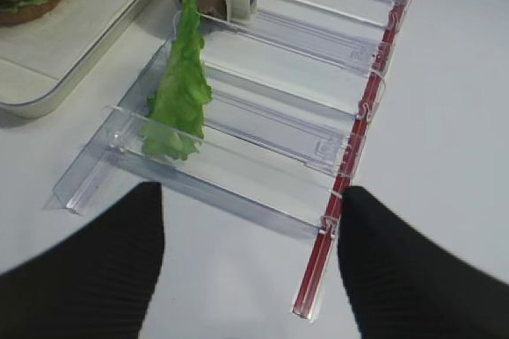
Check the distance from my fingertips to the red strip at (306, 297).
I'd put it at 17.3 centimetres.
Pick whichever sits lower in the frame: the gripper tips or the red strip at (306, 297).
In the frame, the red strip at (306, 297) appears lower than the gripper tips.
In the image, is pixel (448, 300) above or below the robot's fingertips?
Pixel (448, 300) appears below the robot's fingertips in the image.
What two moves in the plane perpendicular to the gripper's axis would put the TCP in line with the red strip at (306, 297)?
The gripper should go 3.2 centimetres right and 13.5 centimetres down.
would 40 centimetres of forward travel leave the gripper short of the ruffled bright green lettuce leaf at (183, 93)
Nope
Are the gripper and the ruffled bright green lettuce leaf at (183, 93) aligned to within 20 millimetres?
Nope
